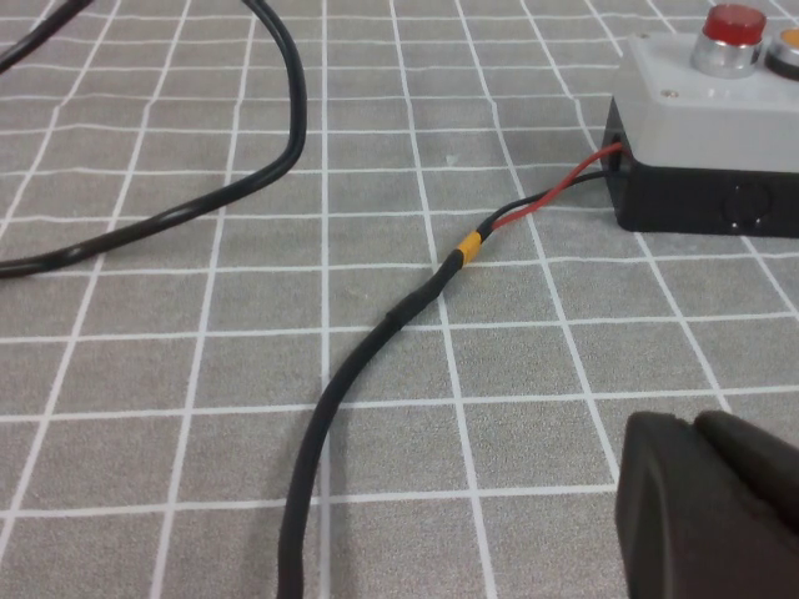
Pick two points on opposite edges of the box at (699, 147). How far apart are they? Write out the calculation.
Real size ~ 8.8 cm
Endpoints: (699, 31), (699, 233)
Size in the image = 233 - 31 = 202 px
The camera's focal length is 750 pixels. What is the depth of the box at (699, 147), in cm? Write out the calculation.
Depth = focal length * real size / size in the image = 750 * 8.8 / 202 = 32.7 cm
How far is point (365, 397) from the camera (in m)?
0.279
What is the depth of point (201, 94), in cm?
45.1
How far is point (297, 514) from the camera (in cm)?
23.3
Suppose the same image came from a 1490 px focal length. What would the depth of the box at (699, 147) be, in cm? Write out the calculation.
Depth = focal length * real size / size in the image = 1490 * 8.8 / 202 = 64.9 cm
